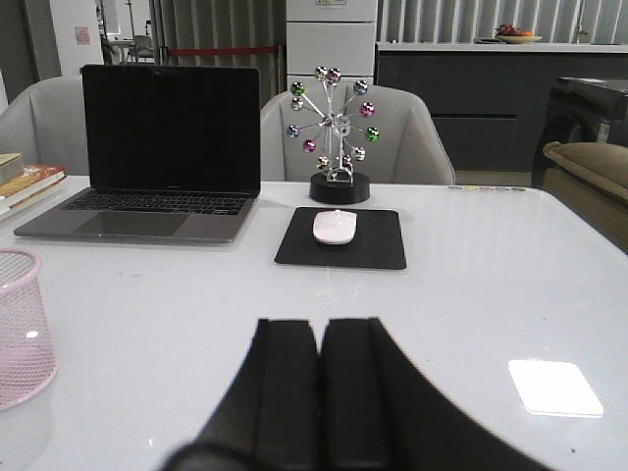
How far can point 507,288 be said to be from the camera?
0.54 m

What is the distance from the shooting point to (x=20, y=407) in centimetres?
36.9

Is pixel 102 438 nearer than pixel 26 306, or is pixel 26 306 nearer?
pixel 102 438

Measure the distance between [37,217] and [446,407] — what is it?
763mm

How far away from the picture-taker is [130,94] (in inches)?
32.08

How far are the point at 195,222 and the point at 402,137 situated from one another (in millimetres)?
513

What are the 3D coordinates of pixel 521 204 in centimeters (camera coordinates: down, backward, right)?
(-3.2, -80.0, 34.6)

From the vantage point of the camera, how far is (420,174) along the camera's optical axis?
0.97 meters

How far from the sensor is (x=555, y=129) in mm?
1983

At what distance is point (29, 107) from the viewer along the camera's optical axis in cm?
118.4

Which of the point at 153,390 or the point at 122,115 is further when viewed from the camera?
the point at 122,115

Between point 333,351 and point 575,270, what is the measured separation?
22.47 inches

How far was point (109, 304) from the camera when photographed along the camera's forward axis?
0.51 m

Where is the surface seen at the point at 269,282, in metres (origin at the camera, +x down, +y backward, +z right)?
(0.066, -0.554, -0.048)

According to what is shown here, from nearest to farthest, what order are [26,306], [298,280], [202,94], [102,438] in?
[102,438], [26,306], [298,280], [202,94]

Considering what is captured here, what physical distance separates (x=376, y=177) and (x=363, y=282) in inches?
20.66

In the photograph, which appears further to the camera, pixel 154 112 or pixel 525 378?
pixel 154 112

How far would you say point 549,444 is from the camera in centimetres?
33.6

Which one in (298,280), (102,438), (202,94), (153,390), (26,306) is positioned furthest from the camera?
(202,94)

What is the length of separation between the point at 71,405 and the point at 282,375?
1.137 ft

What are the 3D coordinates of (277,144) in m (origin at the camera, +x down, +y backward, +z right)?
(-0.171, -1.036, -0.072)

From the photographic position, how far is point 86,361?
42.1 cm

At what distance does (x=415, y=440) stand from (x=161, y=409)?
33.6cm
